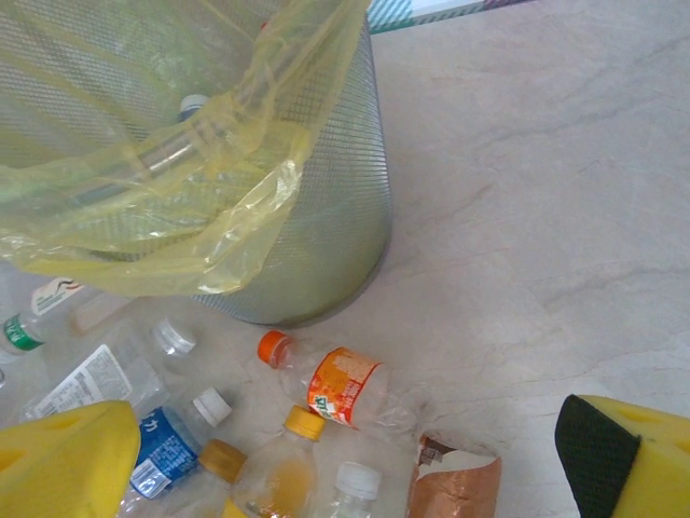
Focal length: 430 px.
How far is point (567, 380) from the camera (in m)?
0.335
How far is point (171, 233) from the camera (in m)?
0.179
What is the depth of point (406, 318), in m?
0.384
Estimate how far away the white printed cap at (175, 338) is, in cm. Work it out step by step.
Actual size ~ 3.9 cm
Edges: (159, 322), (189, 352)
Size in the image = sqrt((189 - 159)**2 + (352 - 322)**2) = 42 px
Depth = focal length * actual size / size in the image = 430 * 3.9 / 42 = 39.9 cm
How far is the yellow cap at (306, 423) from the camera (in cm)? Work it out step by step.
Actual size ~ 2.9 cm
Edges: (288, 415), (321, 431)
Size in the image = sqrt((321 - 288)**2 + (431 - 415)**2) = 37 px
Depth = focal length * actual size / size in the image = 430 * 2.9 / 37 = 33.7 cm
